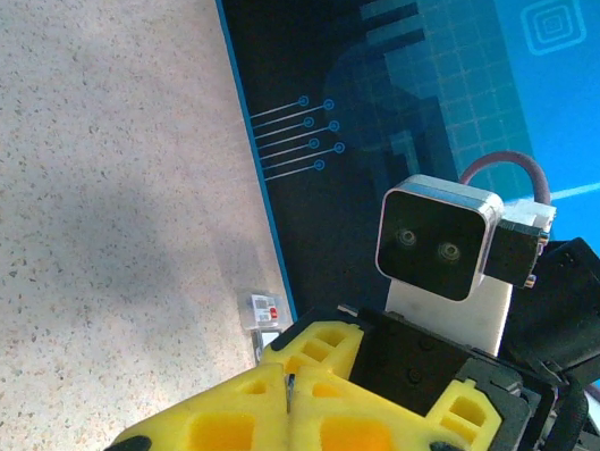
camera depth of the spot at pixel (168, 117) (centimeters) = 43.2
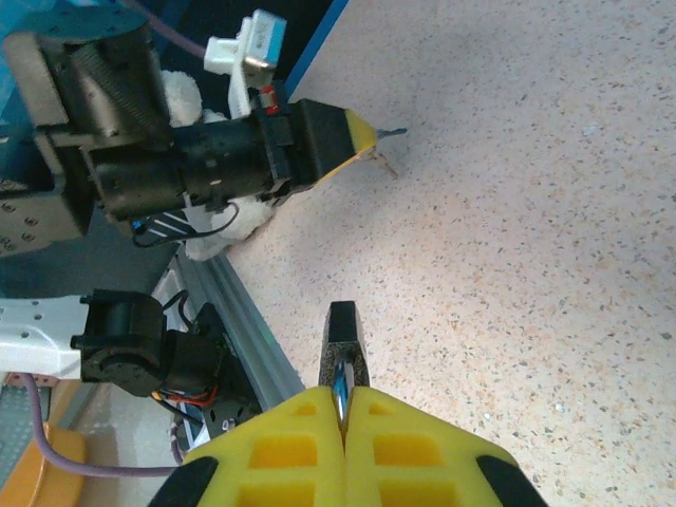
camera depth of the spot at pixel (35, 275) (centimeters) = 62.6
